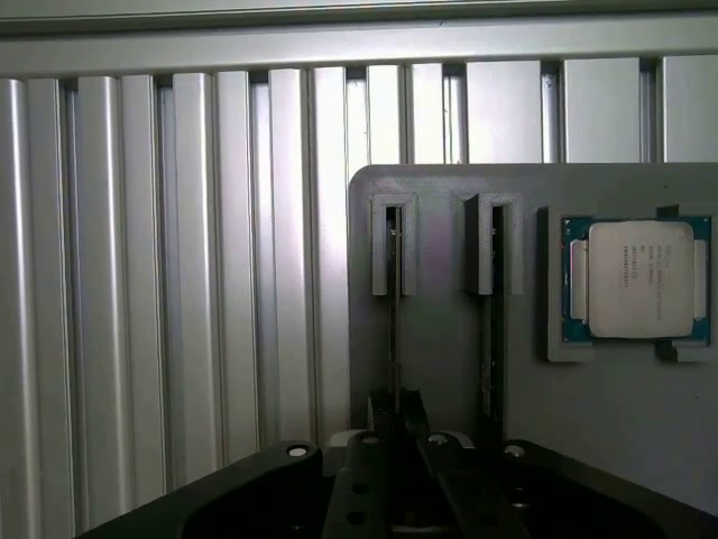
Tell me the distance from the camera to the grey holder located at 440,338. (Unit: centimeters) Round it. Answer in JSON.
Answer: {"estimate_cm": 17}
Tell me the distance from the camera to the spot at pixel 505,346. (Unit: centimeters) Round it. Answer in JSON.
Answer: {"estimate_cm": 15}
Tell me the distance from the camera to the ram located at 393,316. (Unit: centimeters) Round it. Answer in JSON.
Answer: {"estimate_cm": 17}
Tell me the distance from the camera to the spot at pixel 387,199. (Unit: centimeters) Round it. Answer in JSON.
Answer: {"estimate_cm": 15}
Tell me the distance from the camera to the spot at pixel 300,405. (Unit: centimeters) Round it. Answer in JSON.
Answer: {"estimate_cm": 18}
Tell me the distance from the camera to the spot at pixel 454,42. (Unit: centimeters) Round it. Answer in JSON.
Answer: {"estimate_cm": 18}
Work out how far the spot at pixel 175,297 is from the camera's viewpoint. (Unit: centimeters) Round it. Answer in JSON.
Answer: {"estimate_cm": 18}
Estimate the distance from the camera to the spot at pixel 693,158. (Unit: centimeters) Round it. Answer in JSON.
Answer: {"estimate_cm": 17}
